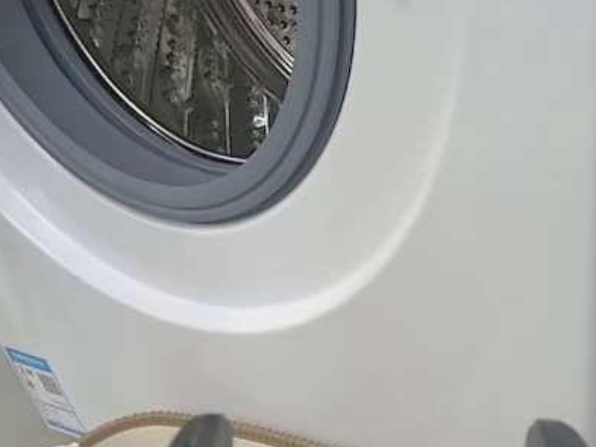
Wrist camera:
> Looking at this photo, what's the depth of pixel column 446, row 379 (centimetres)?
approximately 42.9 cm
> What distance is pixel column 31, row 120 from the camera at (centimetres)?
approximately 55.1 cm
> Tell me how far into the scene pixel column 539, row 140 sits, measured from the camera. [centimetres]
approximately 32.8 cm
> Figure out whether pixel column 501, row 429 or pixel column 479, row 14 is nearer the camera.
pixel column 479, row 14
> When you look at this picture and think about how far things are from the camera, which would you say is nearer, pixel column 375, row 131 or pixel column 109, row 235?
pixel column 375, row 131
